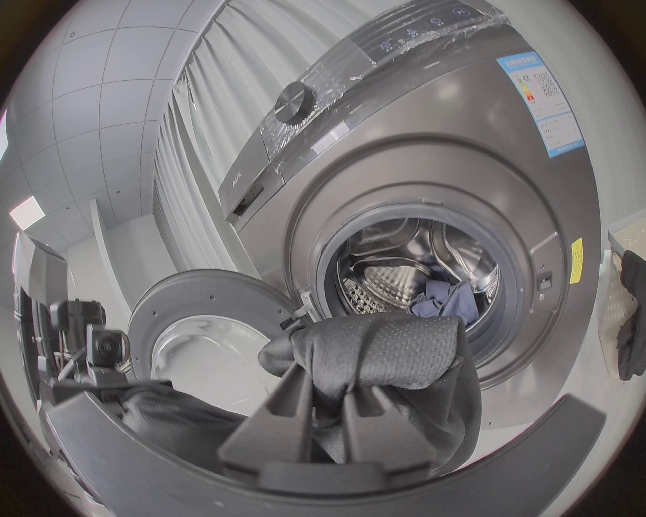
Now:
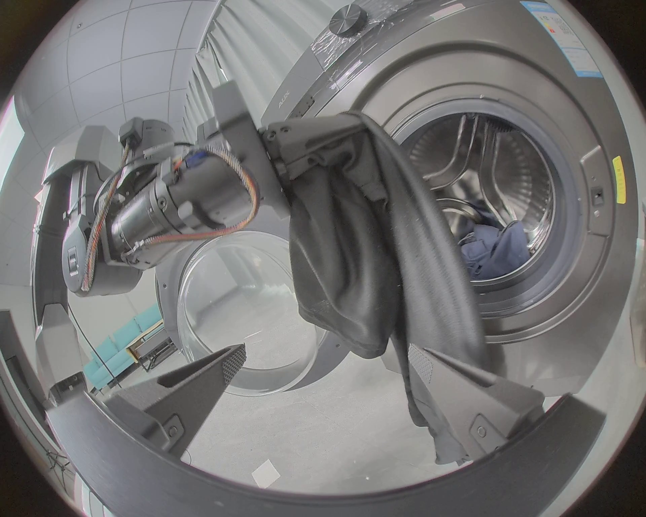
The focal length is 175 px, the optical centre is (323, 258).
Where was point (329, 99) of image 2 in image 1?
[276, 190]
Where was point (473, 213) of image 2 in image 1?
[426, 270]
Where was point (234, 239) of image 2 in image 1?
[196, 324]
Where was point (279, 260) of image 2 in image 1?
[239, 341]
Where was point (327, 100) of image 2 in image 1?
[274, 191]
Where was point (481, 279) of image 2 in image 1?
hidden
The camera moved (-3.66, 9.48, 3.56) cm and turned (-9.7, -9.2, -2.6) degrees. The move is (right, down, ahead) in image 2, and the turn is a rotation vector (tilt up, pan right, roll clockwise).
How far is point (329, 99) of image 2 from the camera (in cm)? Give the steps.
Match in image 1: (276, 190)
Lens distortion: too large to triangulate
Depth ~ 21.5 cm
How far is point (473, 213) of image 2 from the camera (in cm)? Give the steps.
Match in image 1: (426, 270)
Lens distortion: too large to triangulate
Depth ~ 37.9 cm
